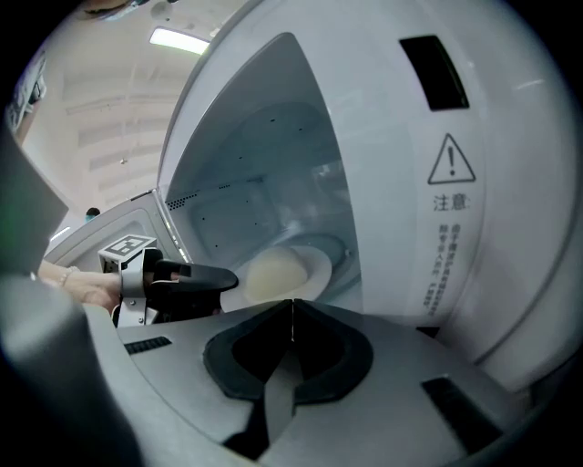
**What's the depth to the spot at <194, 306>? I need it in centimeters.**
13.2 cm

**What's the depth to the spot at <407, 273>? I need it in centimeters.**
3.7 cm

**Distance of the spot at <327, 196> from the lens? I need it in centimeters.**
31.9 cm

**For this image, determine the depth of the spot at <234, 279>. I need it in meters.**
0.174 m

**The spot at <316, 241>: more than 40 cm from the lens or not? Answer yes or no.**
no

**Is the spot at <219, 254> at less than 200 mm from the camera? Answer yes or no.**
no

